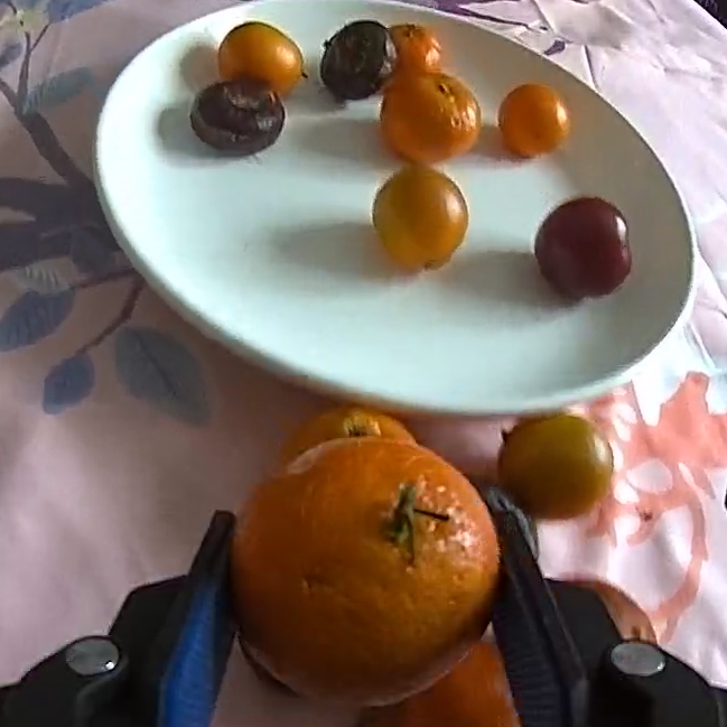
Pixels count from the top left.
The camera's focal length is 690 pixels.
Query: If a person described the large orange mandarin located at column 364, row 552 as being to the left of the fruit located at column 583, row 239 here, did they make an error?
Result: no
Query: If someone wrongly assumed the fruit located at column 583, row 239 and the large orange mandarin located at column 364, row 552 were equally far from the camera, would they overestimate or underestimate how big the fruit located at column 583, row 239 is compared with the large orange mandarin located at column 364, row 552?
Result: underestimate
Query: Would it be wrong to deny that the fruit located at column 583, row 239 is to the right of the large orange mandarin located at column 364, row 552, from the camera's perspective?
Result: yes
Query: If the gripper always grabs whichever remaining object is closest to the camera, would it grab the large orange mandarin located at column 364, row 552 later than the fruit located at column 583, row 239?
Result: no
